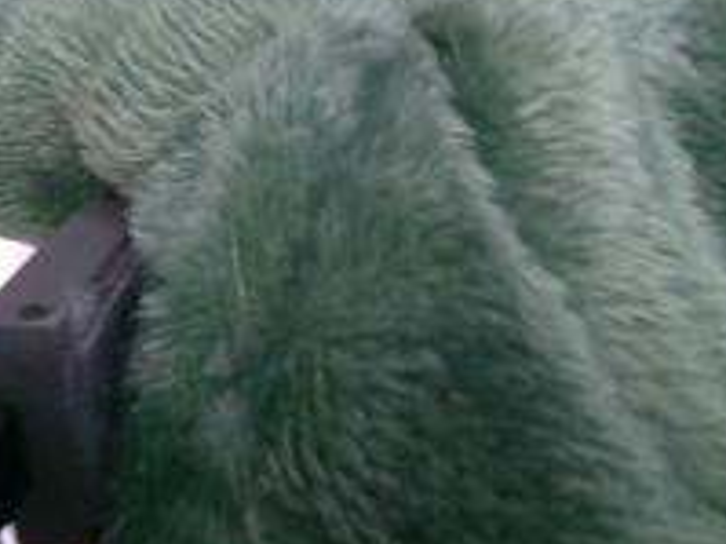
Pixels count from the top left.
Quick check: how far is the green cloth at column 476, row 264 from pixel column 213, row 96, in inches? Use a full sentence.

The distance separating the green cloth at column 476, row 264 and pixel column 213, row 96 is roughly 1.3 inches.

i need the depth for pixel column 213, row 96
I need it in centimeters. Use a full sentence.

From the viewpoint of this photo, pixel column 213, row 96 is 8.2 centimeters away.

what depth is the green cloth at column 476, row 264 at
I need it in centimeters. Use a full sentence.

The distance between the lens and the green cloth at column 476, row 264 is 6.9 centimeters.

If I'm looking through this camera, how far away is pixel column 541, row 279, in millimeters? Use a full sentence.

Measured from the camera, pixel column 541, row 279 is 69 millimeters away.

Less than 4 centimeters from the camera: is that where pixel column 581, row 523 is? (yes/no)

No

